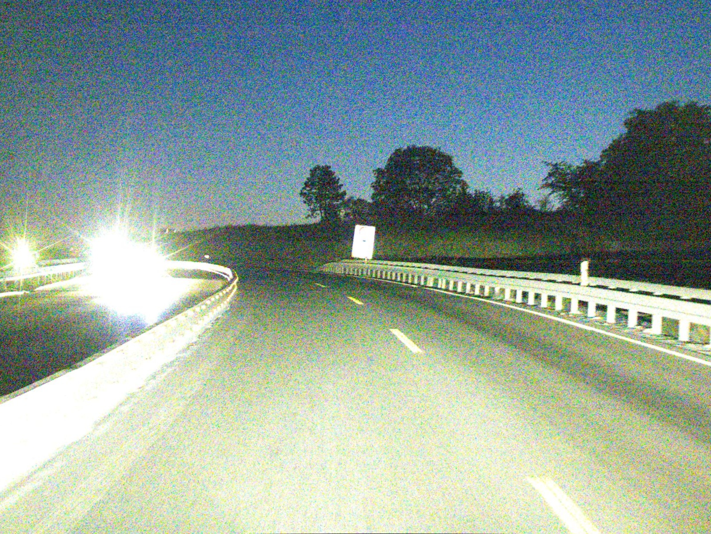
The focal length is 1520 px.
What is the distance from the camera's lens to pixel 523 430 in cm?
1292

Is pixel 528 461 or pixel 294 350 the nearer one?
pixel 528 461

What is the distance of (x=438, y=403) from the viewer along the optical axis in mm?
14835

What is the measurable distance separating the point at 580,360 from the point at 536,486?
11.2 metres

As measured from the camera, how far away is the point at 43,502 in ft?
29.6

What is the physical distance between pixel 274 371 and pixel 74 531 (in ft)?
32.9

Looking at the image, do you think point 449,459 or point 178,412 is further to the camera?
point 178,412

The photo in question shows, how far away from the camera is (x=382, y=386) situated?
16465 mm

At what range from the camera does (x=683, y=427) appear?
1321 centimetres

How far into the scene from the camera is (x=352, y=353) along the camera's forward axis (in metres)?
21.6

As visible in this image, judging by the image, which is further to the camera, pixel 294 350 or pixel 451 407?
pixel 294 350

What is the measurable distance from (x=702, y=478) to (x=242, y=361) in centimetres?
1024

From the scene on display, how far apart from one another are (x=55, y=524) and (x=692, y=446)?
567cm

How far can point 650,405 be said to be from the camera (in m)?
15.0

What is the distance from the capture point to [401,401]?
14.9m

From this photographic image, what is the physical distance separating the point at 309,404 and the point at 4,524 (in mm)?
6423

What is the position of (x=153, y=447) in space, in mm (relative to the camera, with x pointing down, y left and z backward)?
(1358, 1523, -11538)

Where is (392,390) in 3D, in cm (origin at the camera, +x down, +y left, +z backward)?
(130, -39, -1618)

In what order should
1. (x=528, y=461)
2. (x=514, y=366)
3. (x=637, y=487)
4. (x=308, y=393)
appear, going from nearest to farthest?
(x=637, y=487) < (x=528, y=461) < (x=308, y=393) < (x=514, y=366)

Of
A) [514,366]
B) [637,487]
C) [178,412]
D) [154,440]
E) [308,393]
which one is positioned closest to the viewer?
[637,487]

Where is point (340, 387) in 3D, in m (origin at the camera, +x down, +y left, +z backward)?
(1.28, 0.16, -16.33)

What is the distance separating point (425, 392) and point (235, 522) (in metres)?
7.74

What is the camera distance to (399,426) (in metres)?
12.9
